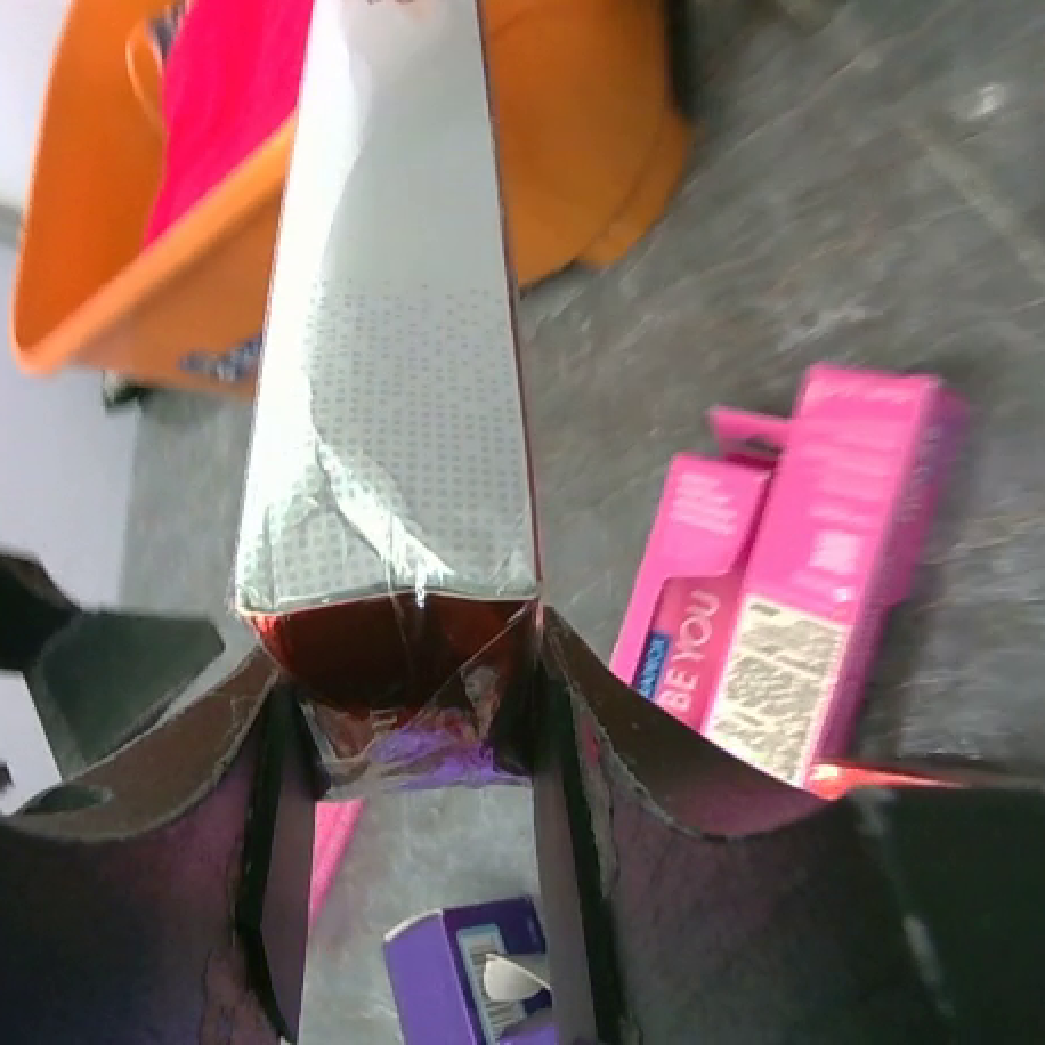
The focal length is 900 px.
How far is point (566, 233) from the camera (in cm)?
36.0
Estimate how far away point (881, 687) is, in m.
0.27
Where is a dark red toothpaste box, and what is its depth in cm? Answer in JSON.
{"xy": [386, 361], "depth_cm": 12.3}
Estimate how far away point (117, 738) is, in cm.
29.4
